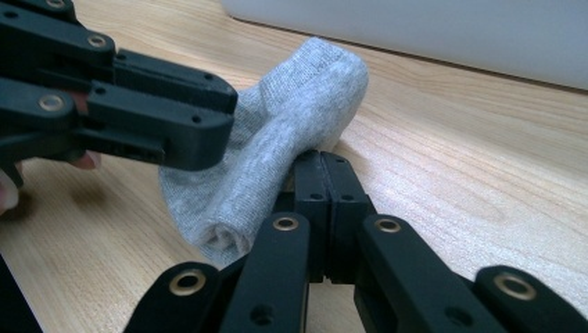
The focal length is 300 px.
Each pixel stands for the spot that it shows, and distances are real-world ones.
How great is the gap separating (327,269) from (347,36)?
14.2 cm

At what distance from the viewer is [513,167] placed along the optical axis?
0.12 metres

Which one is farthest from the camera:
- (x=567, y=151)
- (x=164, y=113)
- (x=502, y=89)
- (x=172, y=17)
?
(x=172, y=17)

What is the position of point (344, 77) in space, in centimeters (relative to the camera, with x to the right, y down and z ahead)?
(1.6, -2.7, 9.3)

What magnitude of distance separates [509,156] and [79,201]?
202 millimetres

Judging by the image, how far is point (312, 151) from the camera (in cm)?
10.0

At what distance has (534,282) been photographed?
5.5cm

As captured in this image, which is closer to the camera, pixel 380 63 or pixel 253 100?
pixel 253 100

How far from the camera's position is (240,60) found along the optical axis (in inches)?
7.70

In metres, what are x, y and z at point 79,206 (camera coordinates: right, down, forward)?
(-0.110, 0.021, 0.154)

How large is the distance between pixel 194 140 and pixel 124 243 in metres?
0.08

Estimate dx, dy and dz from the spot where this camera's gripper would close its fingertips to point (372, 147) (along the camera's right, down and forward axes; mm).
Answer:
(27, -15, 23)

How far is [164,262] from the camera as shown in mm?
126

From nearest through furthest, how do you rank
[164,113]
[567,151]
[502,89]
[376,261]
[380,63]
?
[376,261] < [164,113] < [567,151] < [502,89] < [380,63]

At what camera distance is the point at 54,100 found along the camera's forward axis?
0.255ft

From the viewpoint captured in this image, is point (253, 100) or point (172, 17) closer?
point (253, 100)

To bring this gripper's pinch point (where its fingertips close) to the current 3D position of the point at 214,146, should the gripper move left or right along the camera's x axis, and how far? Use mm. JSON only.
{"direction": "left", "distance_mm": 33}

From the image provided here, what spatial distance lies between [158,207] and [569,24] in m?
0.18

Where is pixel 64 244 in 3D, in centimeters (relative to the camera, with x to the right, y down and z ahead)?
(-10.9, 3.7, 14.2)

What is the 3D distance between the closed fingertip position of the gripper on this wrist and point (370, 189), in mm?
26

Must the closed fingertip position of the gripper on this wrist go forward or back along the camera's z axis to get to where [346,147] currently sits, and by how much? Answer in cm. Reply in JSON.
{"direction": "forward", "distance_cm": 2.6}

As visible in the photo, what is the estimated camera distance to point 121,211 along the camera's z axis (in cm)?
14.6

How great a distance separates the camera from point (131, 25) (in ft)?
0.86

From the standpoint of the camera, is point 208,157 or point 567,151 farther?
point 567,151

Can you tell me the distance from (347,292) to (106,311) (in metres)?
0.10

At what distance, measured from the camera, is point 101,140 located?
0.08m

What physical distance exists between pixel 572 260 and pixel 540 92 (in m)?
0.08
